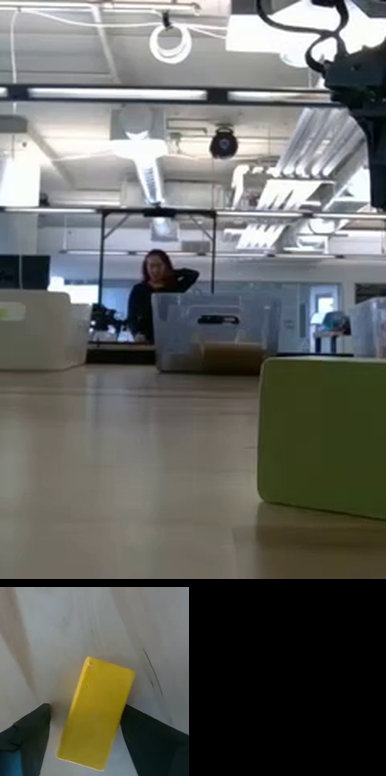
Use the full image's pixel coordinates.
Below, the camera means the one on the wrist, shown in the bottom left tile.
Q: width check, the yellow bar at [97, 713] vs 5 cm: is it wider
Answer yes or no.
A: No
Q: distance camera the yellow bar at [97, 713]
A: 9.1 cm
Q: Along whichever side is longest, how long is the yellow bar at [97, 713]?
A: 5.7 cm
